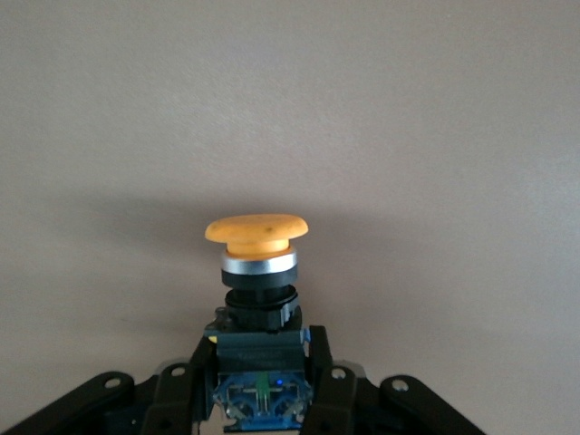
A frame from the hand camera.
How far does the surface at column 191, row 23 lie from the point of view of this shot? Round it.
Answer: 0.19m
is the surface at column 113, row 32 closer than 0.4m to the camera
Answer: Yes
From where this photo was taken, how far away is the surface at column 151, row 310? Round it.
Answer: 0.21m
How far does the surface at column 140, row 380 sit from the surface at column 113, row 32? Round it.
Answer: 0.20m
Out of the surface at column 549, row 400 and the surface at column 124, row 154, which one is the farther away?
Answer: The surface at column 549, row 400
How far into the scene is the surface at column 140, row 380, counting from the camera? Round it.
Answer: 0.21m
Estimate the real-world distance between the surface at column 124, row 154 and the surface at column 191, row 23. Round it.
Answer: 0.08m
